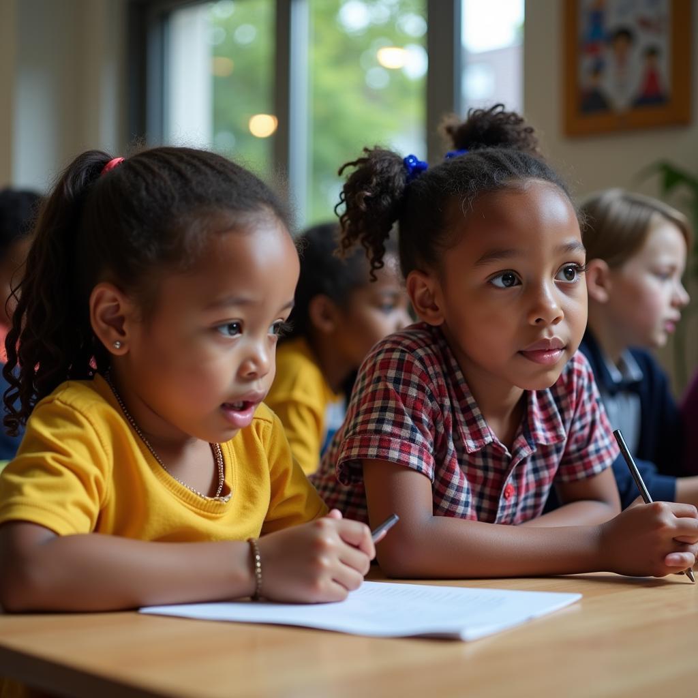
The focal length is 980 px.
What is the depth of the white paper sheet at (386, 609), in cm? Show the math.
Endpoints: (141, 612), (579, 596)
True size ≈ 35.5 cm
Size in the image = √((579 − 141)² + (612 − 596)²) = 438 px
Depth = focal length × true size / size in the image = 980 × 35.5 / 438 = 79.4 cm
